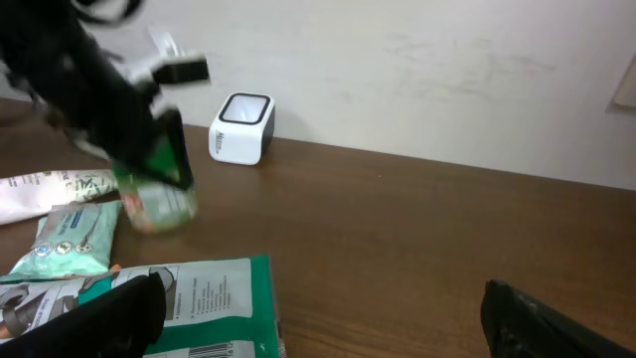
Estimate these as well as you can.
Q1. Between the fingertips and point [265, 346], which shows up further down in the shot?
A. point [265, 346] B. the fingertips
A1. A

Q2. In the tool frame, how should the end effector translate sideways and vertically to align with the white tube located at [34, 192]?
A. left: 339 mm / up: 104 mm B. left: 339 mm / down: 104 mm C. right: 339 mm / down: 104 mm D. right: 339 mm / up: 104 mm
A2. B

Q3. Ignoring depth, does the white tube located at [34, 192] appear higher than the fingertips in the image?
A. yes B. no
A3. A

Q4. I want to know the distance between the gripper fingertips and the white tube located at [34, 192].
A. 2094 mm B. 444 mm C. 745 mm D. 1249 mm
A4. B

